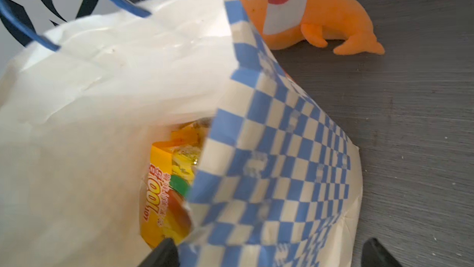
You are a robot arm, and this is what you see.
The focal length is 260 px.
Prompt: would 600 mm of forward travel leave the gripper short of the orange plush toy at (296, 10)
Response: no

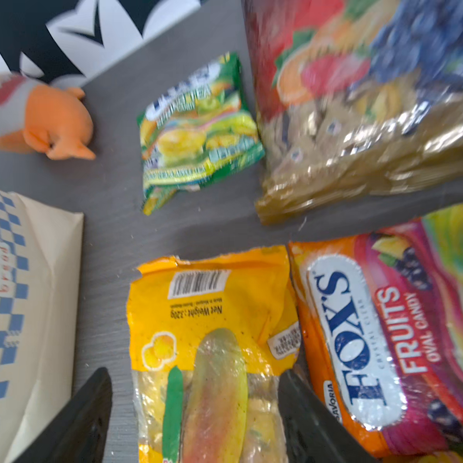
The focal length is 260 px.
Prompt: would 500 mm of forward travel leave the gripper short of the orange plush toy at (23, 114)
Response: no

